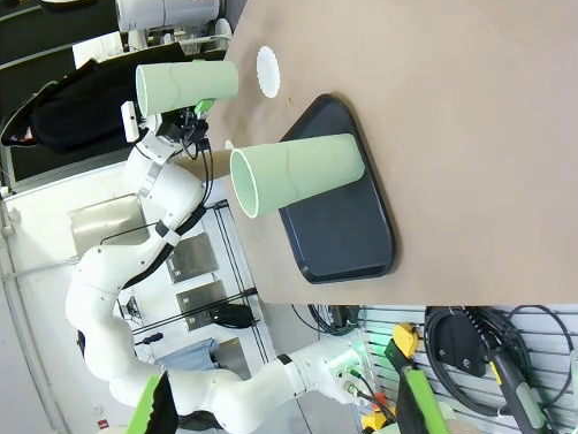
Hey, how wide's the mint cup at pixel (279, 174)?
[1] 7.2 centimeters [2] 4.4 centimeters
1
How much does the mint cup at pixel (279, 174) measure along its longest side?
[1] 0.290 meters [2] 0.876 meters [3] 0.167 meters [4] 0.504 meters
3
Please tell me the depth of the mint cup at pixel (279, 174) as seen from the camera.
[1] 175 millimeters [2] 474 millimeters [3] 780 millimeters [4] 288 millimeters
2
